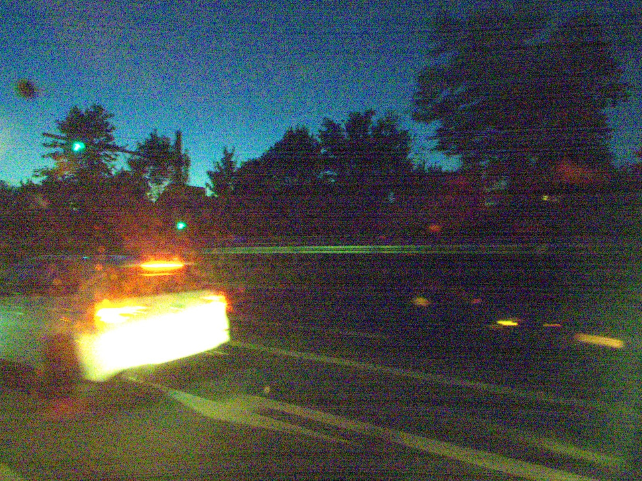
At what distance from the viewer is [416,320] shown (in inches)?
342

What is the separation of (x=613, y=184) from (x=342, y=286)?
3195 cm

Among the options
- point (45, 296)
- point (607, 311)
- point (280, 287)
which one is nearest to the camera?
point (45, 296)

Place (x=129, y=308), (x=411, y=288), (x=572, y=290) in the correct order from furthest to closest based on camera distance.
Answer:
(x=411, y=288) → (x=572, y=290) → (x=129, y=308)

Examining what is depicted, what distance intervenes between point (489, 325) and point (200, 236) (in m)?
20.7

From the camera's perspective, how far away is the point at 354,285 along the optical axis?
14353 millimetres

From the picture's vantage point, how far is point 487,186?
17.1 metres

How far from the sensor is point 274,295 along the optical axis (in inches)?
533

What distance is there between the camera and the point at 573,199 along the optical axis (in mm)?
30989

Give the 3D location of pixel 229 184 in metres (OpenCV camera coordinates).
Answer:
(-6.07, -3.54, 26.31)

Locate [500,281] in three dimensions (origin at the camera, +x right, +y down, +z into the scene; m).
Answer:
(5.64, 1.24, 12.30)

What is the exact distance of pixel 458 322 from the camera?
8379mm

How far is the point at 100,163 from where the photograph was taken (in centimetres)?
3459

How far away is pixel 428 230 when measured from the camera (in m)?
17.5

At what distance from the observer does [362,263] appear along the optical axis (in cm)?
1647

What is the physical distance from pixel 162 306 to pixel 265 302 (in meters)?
7.52

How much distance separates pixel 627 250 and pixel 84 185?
36452mm

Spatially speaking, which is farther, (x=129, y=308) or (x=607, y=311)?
(x=607, y=311)

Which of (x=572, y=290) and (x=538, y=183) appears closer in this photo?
(x=572, y=290)

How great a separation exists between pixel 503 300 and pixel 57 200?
41.3m

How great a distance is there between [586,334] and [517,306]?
3616 mm

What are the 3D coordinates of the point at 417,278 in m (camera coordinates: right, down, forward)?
(3.38, 1.28, 13.80)

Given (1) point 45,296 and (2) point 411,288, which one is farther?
(2) point 411,288
